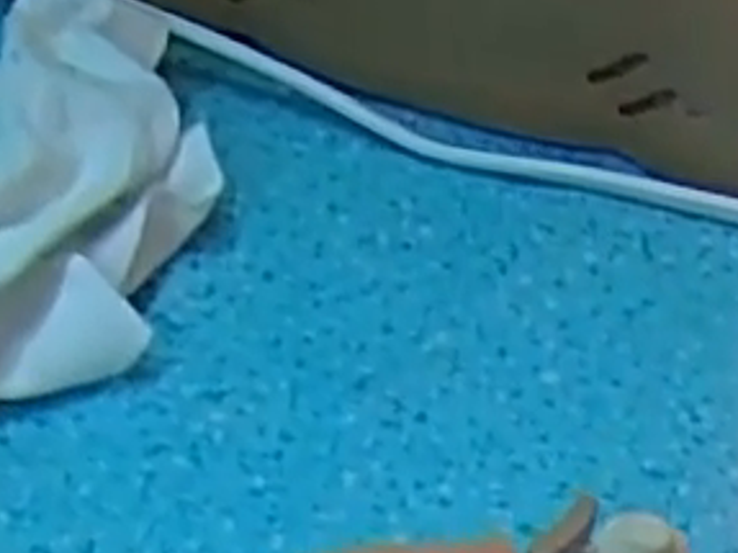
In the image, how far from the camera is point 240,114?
31.9 centimetres

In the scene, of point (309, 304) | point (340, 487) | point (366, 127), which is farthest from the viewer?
point (366, 127)

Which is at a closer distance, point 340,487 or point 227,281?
point 340,487

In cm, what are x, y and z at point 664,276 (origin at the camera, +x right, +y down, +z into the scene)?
(5.2, 0.0, 28.5)

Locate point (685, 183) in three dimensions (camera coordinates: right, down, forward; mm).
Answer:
(57, -17, 295)

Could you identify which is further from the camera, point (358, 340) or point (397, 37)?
point (397, 37)

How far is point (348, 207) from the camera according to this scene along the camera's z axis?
299 mm

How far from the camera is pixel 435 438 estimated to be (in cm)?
25.7

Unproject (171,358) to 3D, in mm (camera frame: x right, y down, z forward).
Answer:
(-32, 13, 270)

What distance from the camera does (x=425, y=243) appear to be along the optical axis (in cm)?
29.2

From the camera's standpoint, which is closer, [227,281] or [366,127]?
[227,281]

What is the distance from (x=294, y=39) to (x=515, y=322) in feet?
0.266

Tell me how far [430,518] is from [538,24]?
95mm

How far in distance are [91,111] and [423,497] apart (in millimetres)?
86

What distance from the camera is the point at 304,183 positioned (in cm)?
30.3

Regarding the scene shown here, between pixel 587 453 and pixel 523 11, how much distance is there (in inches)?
3.26

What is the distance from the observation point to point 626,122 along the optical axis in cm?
29.8

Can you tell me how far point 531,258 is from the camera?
0.939 feet

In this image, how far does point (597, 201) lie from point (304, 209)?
53mm

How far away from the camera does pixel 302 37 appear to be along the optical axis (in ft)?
1.052

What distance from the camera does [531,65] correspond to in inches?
11.72

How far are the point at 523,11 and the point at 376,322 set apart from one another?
6.2 cm

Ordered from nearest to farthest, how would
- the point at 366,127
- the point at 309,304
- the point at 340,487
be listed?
the point at 340,487 → the point at 309,304 → the point at 366,127
